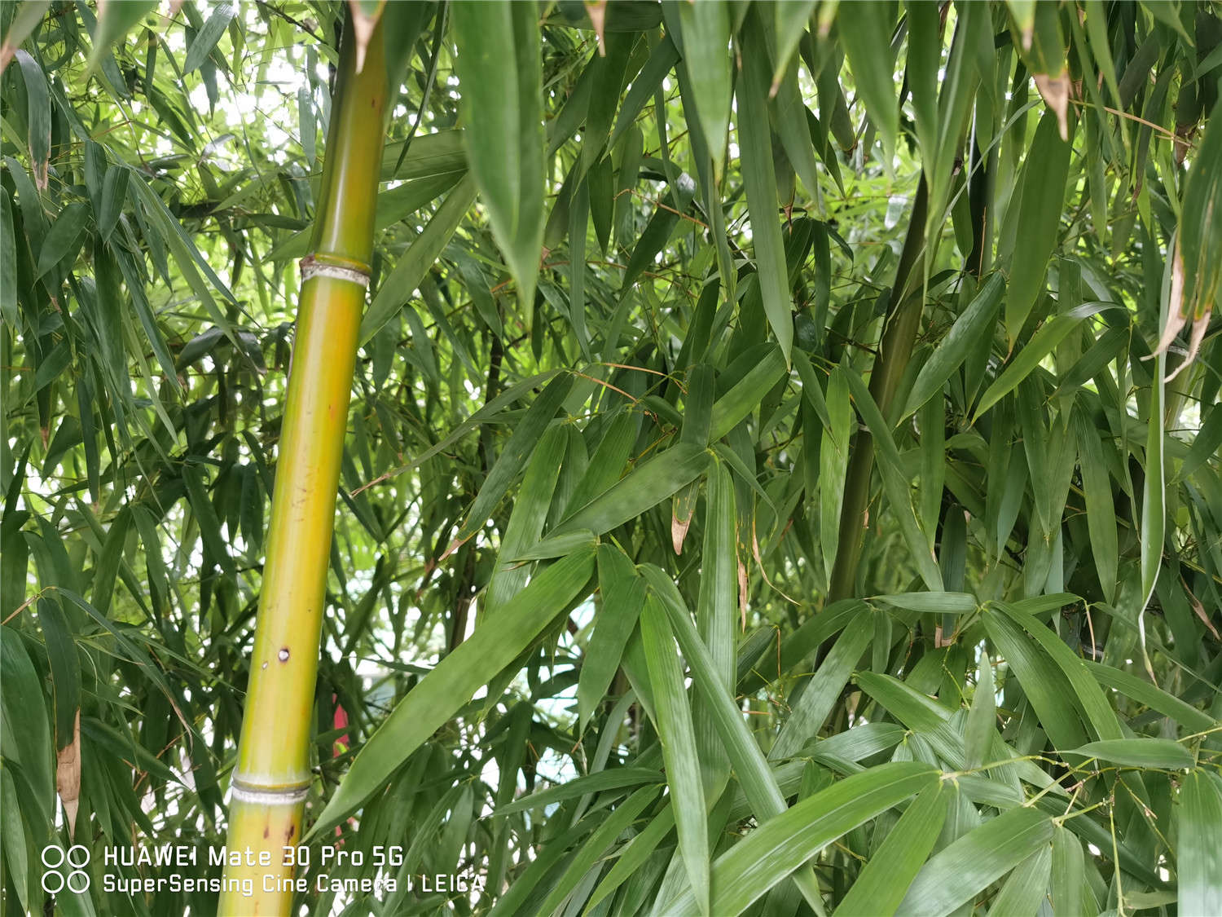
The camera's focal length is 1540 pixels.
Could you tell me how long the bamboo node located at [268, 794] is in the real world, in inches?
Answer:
I make the bamboo node located at [268, 794] about 1.9 in.
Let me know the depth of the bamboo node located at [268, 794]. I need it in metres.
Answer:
0.930 m from the camera.
